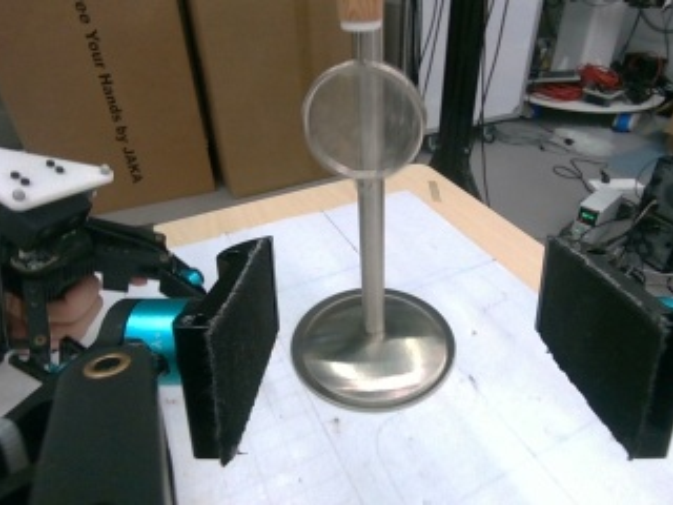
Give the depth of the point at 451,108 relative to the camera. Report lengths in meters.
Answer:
Looks like 1.410 m.
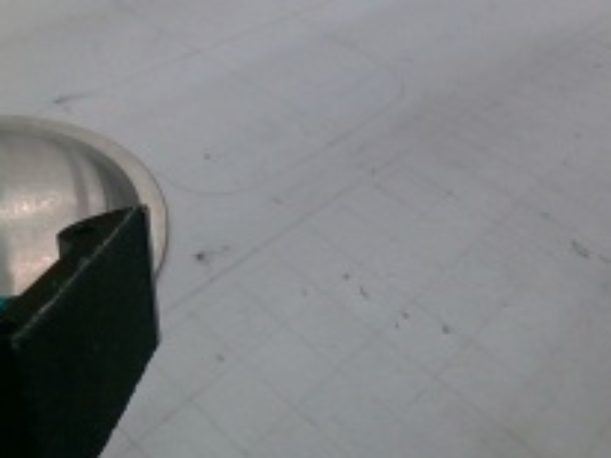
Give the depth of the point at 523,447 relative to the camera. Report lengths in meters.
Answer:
Looks like 0.188 m.
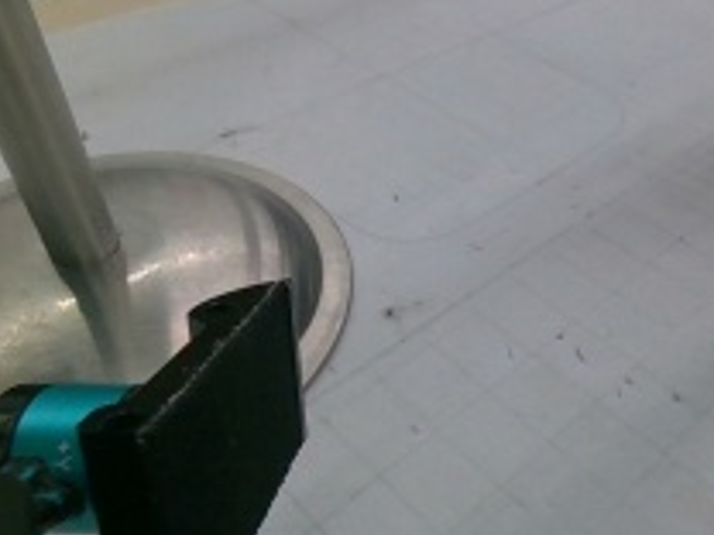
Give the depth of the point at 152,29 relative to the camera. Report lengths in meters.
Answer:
Looks like 0.386 m.
